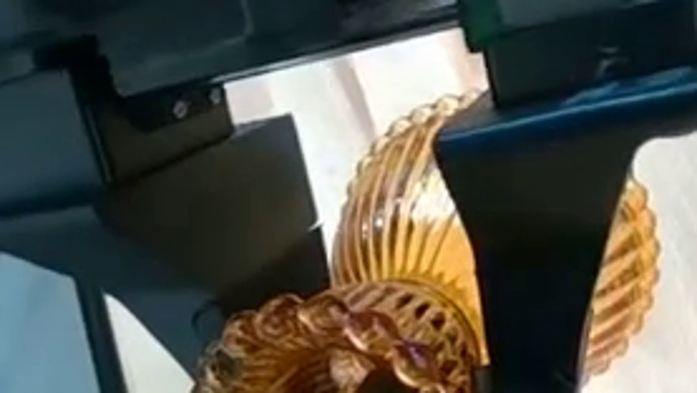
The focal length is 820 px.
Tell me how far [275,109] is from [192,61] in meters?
0.30

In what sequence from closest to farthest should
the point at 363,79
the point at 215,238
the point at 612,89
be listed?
the point at 612,89
the point at 215,238
the point at 363,79

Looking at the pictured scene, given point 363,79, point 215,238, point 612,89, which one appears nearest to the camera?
point 612,89

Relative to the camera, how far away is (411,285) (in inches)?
4.41

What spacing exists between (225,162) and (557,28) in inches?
2.34

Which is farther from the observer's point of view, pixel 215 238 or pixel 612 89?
pixel 215 238

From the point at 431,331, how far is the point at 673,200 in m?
0.22

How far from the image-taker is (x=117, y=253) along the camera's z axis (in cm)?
11.1

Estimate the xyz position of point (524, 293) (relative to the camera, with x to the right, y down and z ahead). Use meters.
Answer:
(0.022, 0.012, 0.100)

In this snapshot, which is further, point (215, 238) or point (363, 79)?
point (363, 79)

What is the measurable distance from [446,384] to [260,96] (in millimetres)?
326

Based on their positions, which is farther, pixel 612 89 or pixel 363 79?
pixel 363 79

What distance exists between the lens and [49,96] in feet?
0.35

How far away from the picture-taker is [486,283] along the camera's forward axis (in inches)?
3.98

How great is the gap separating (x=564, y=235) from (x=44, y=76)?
0.07 metres

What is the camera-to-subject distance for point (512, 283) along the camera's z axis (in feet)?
0.33

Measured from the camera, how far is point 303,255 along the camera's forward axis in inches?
5.58

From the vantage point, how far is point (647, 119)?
0.08 m

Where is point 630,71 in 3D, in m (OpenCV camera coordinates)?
(0.029, -0.013, 0.084)

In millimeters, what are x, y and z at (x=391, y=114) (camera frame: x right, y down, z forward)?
(19, -35, 365)

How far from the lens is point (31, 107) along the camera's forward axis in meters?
0.11

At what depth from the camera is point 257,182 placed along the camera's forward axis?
13.5 centimetres

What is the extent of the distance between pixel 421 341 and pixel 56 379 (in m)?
1.75
